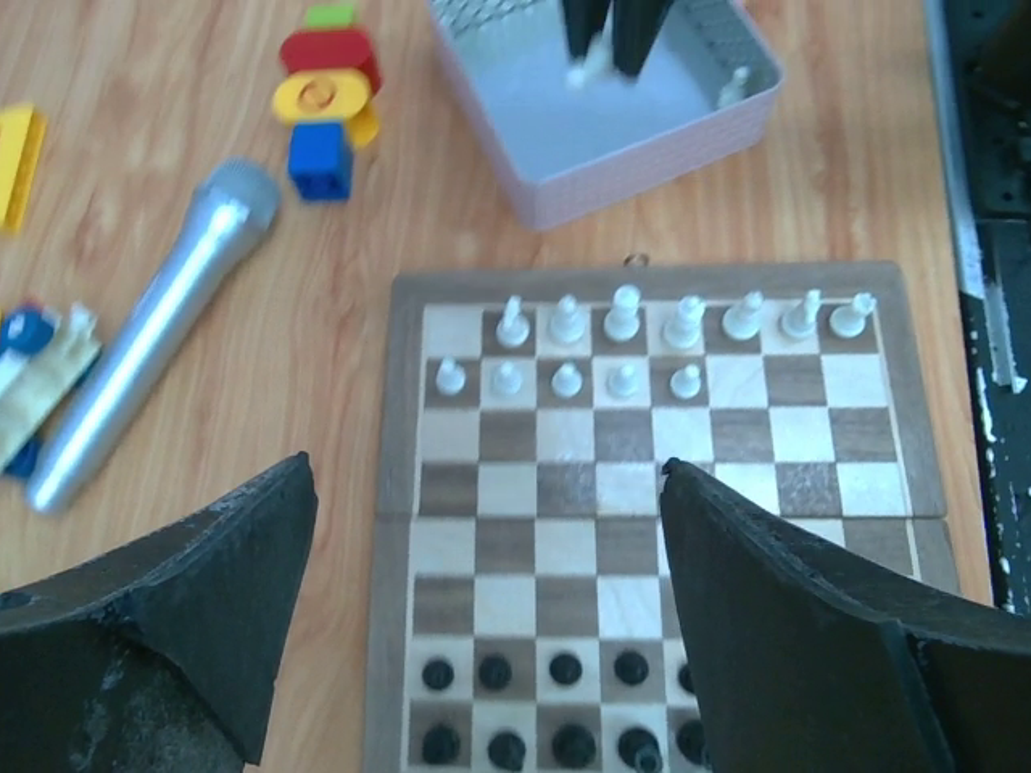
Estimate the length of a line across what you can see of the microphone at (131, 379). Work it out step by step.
True span: about 23.1 cm
Edge pixels: (53, 511), (257, 168)
Span in pixels = sqrt((257 - 53)^2 + (511 - 168)^2) = 399 px
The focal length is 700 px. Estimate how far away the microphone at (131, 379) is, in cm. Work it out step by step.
Distance from the camera = focal length * true span / span in pixels = 700 * 23.1 / 399 = 40.5 cm
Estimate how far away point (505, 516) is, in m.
0.361
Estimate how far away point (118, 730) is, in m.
0.070
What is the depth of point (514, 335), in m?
0.386
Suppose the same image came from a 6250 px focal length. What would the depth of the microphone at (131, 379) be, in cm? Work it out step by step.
Distance from the camera = focal length * true span / span in pixels = 6250 * 23.1 / 399 = 361.8 cm
